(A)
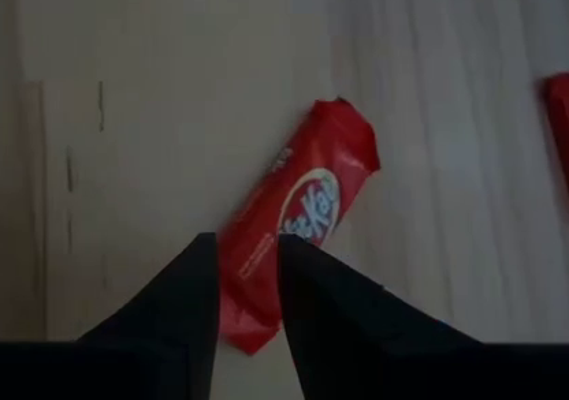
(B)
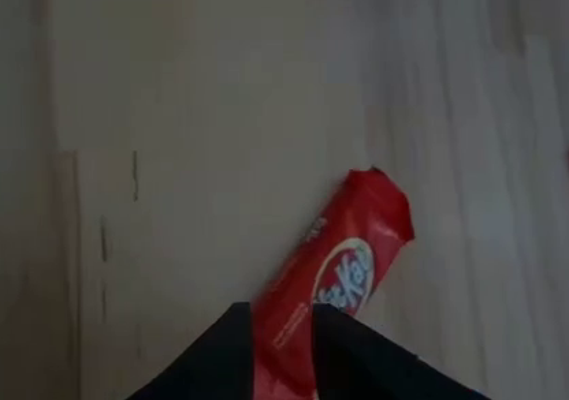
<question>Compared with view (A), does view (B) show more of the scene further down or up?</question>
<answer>up</answer>
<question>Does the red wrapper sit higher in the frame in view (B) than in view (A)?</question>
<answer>no</answer>
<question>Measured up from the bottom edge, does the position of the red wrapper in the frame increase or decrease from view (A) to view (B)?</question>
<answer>decrease</answer>
